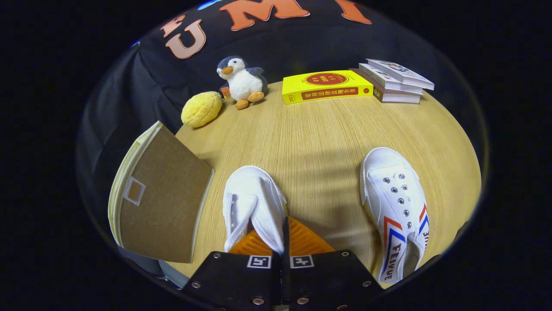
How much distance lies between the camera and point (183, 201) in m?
0.198

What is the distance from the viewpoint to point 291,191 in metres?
0.217

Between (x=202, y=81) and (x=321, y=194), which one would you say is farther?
(x=202, y=81)

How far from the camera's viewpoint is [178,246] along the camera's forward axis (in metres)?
0.153

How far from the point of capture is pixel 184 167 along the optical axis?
210 mm

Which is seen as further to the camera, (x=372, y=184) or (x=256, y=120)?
(x=256, y=120)

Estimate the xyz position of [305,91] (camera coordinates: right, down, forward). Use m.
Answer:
(0.069, -0.215, 0.337)

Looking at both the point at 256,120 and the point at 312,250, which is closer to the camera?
the point at 312,250

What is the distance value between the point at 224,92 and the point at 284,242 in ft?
1.771

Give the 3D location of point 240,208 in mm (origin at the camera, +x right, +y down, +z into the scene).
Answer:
(-38, 51, 122)

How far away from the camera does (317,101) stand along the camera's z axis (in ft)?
1.149

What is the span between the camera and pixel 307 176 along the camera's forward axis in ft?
0.739

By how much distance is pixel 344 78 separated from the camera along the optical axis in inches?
13.44

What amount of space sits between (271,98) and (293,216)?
0.407 m

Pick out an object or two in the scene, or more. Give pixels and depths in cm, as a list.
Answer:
- wooden table (318, 134): 27.6 cm

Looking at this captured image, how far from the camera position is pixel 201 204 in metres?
0.240

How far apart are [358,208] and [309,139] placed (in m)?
0.173

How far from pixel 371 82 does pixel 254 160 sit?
1.393 feet
